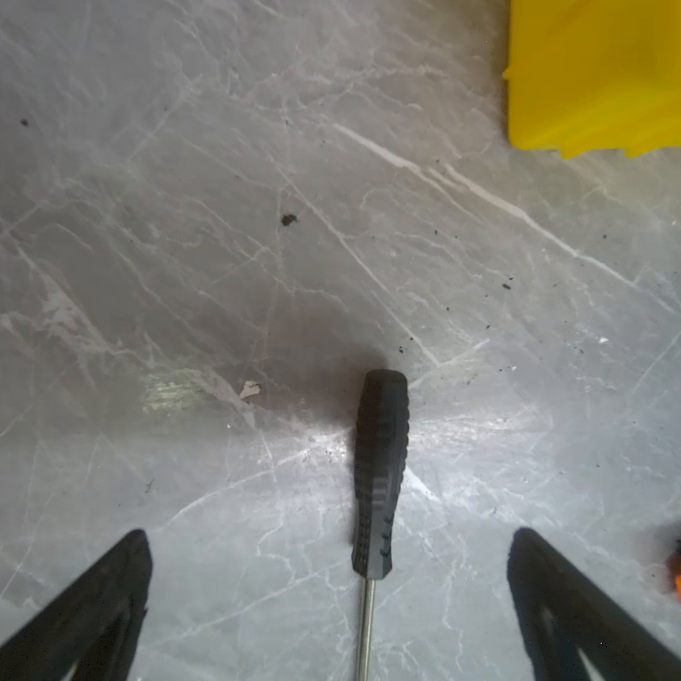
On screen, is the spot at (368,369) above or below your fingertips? Above.
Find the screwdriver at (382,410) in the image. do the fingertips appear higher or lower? Lower.
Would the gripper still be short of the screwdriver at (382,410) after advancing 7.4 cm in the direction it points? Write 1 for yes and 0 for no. 0
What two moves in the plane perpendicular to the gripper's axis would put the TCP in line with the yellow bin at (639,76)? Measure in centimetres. Right: 5.9 cm, up: 9.6 cm.
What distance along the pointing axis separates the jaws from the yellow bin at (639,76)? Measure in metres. 0.024 m.
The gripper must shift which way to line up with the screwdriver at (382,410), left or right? Right.
